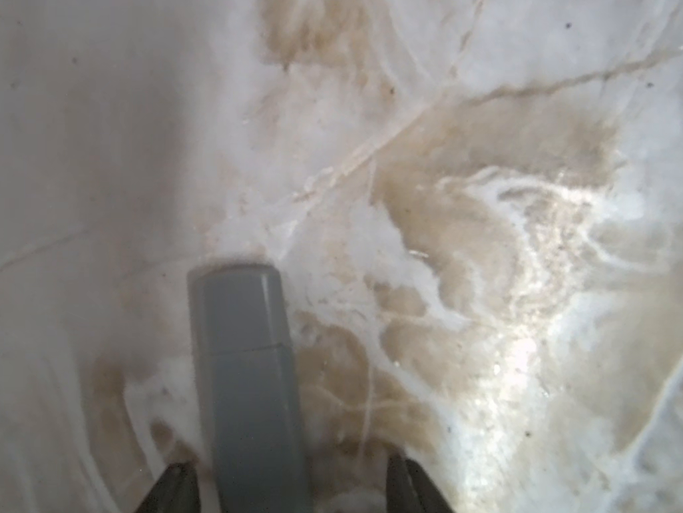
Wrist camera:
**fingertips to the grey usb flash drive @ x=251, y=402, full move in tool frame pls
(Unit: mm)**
9 mm left; 18 mm up; 3 mm forward

